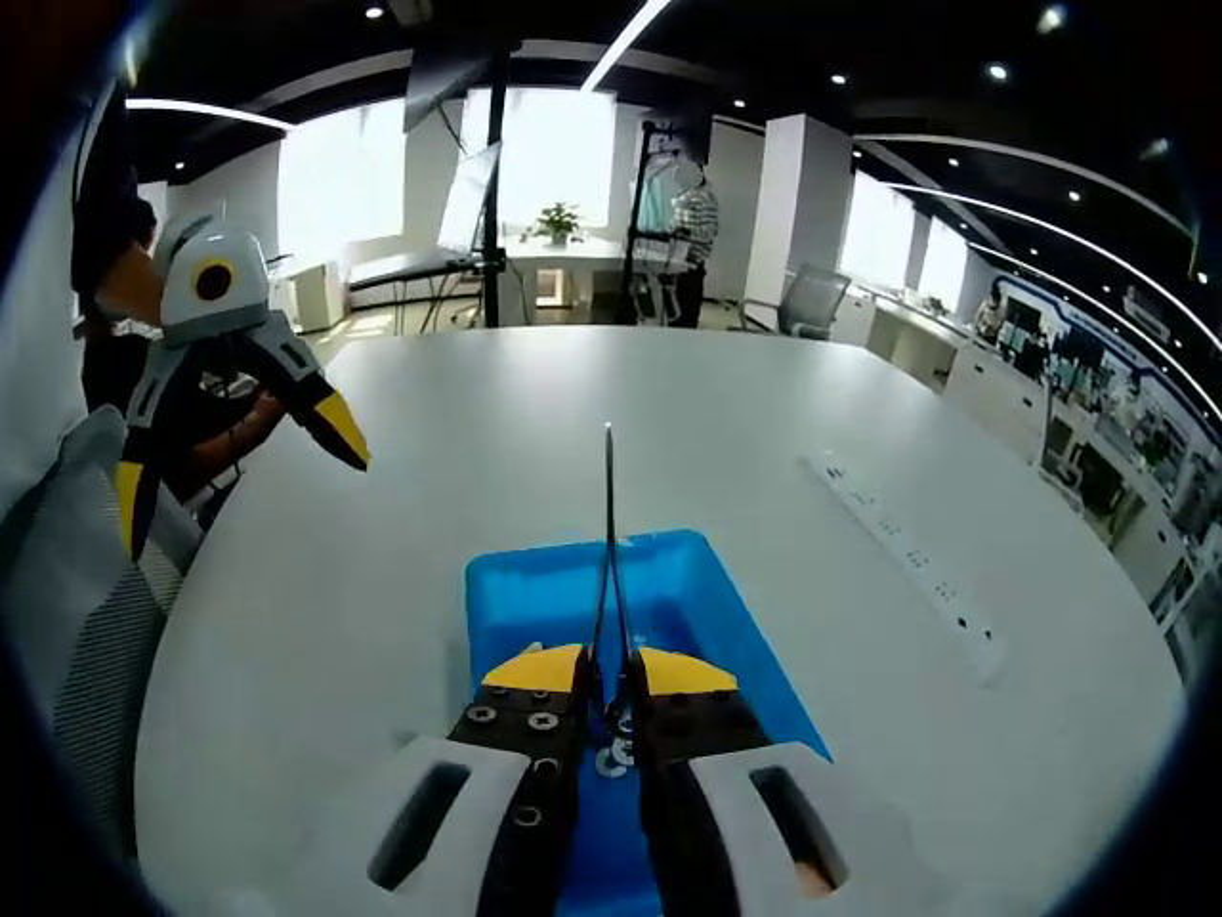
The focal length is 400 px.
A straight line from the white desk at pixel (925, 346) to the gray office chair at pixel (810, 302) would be 116 centimeters long.
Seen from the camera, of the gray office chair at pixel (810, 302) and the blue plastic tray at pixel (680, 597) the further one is the gray office chair.
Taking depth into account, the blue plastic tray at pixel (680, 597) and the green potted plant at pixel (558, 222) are 313 centimeters apart.
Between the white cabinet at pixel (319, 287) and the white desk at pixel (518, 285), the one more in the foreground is the white desk.
